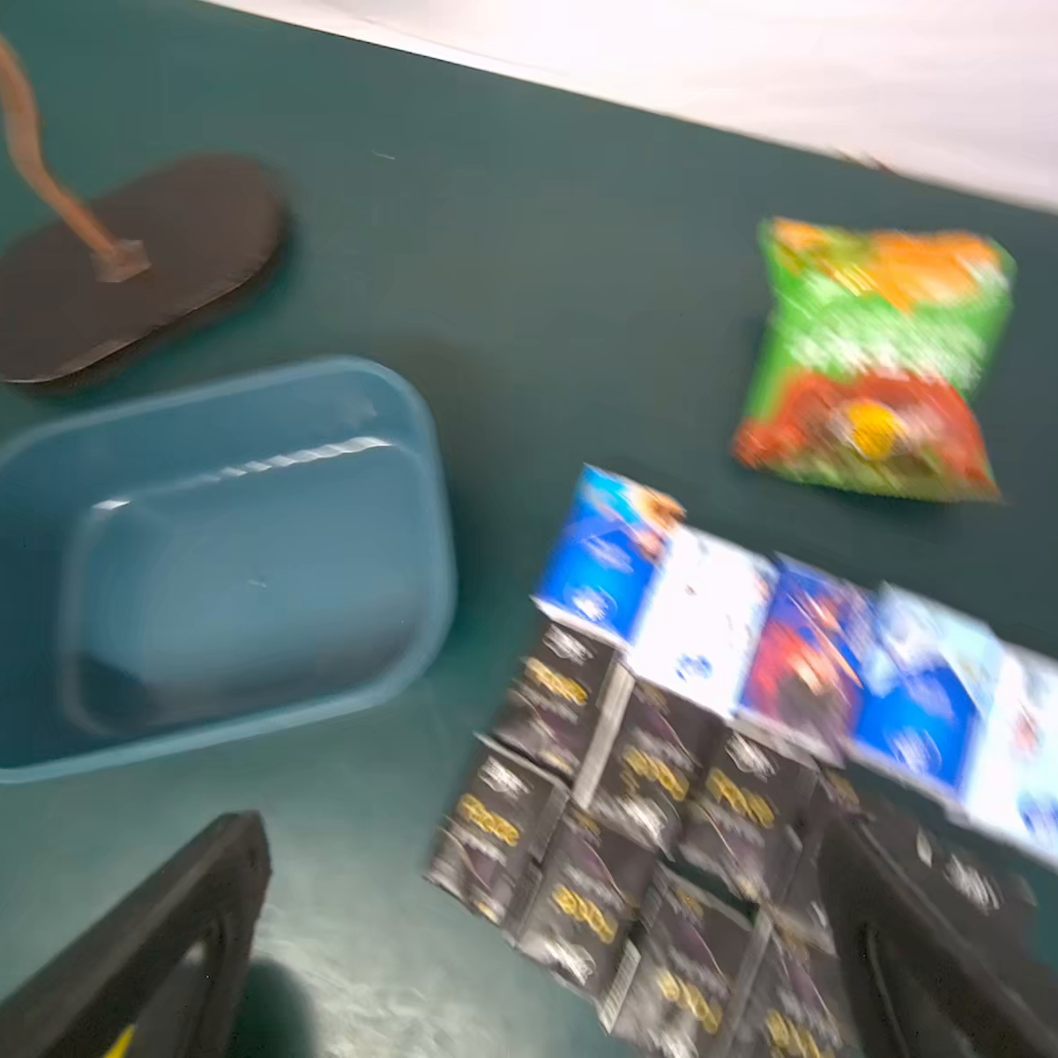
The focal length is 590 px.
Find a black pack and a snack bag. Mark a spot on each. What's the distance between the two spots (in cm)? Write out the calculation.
Black pack: at (498, 824), depth: about 28.2 cm
Snack bag: at (892, 310), depth: about 31.7 cm
Offset in the image plane: about 31.8 cm
Depth offset = 31.7 - 28.2 = 3.5 cm
Straight-line distance = sqrt(offset in the image plane^2 + depth offset^2) = sqrt(31.8^2 + 3.5^2) = 32.0 cm
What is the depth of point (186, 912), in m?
0.08
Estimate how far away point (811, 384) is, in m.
0.32
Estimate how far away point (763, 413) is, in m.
0.33
